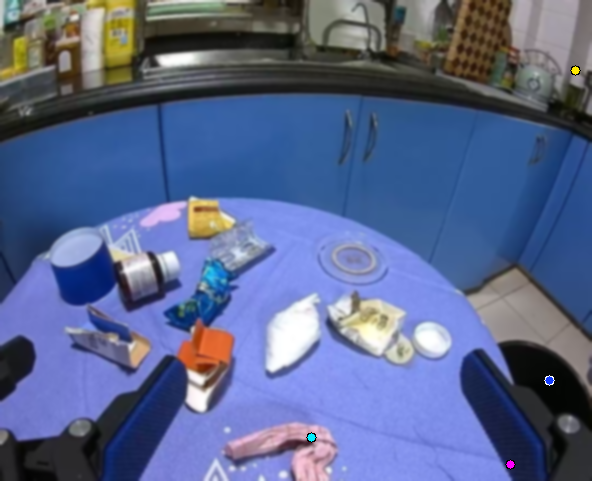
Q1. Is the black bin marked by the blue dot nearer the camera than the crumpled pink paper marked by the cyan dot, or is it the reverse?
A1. The crumpled pink paper.

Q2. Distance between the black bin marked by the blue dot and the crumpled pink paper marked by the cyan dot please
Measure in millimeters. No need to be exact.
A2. 418 millimetres.

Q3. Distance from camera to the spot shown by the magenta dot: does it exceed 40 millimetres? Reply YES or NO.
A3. YES.

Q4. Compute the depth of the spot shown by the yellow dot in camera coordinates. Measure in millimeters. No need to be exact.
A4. 1116 millimetres.

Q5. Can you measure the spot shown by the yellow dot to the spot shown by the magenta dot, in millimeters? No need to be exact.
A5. 1968 millimetres.

